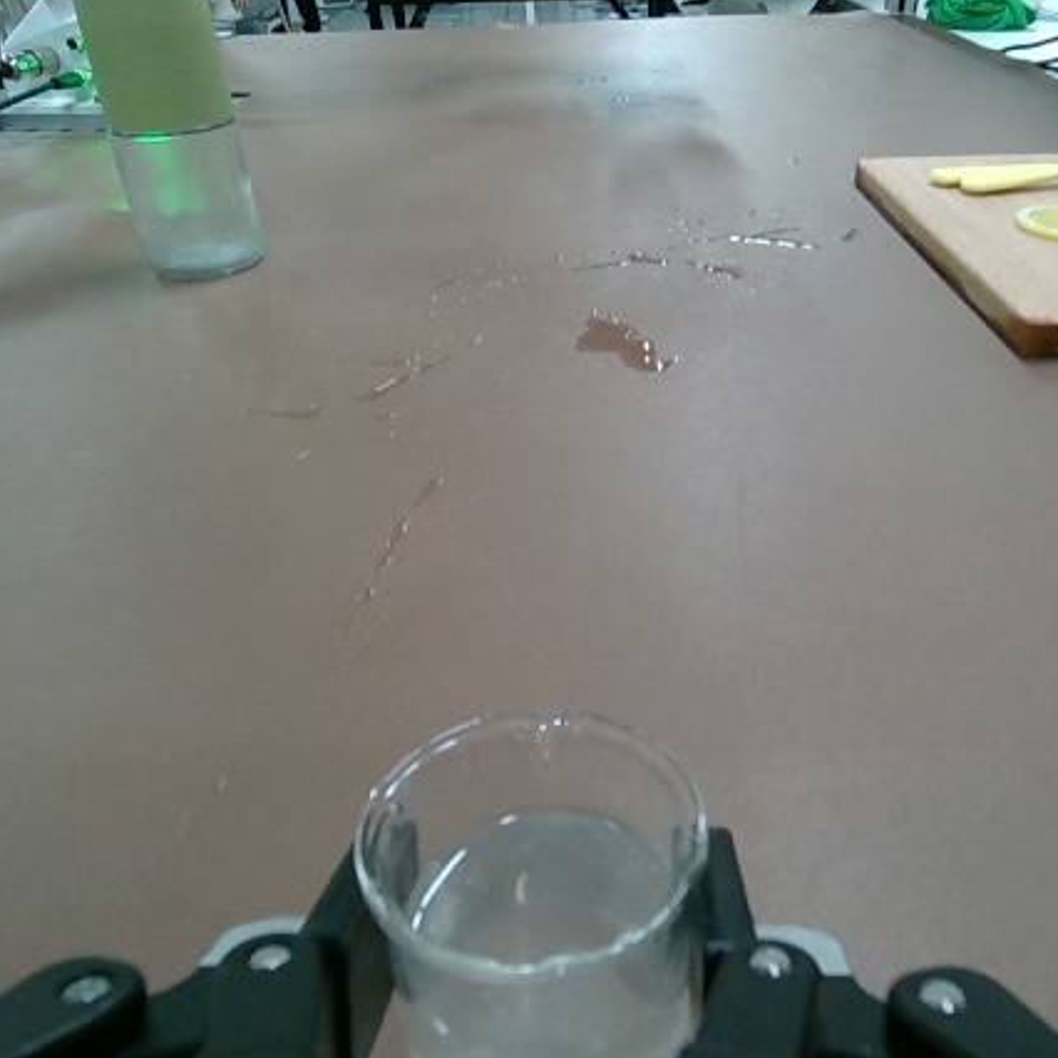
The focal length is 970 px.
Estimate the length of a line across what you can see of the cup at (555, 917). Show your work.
Real span ≈ 4.3 cm
Endpoints: (376, 917), (694, 917)
Apparent span = 694 - 376 = 318 px
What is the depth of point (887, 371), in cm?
44.6
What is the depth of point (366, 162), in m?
0.819
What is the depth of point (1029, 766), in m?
0.247
